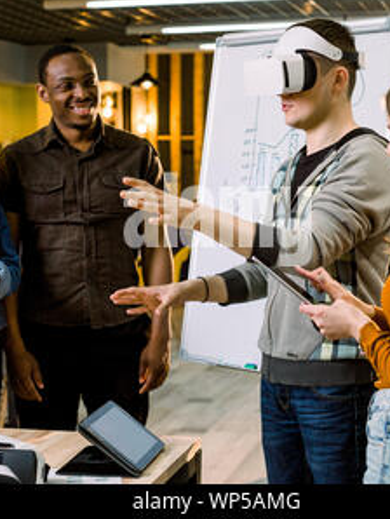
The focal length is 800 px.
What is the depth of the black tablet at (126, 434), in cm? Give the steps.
Endpoints: (91, 412), (152, 462)
Actual size ≈ 17.7 cm
Size in pixels = √((152 - 91)² + (462 - 412)²) = 79 px
Distance = focal length · actual size / size in pixels = 800 · 17.7 / 79 = 179.2 cm
